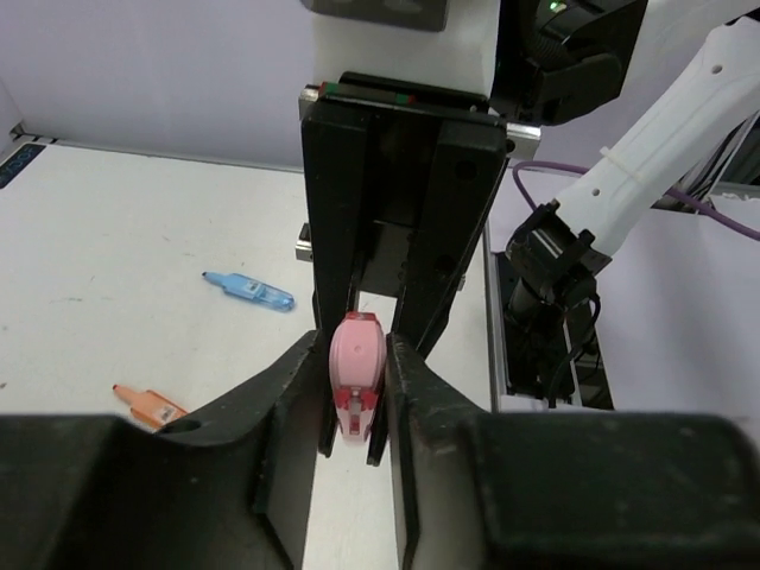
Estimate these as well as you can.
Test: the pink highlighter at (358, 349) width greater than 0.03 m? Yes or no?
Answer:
No.
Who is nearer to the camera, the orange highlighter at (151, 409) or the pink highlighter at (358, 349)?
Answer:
The pink highlighter.
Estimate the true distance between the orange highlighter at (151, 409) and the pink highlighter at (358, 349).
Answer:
15.0 in.
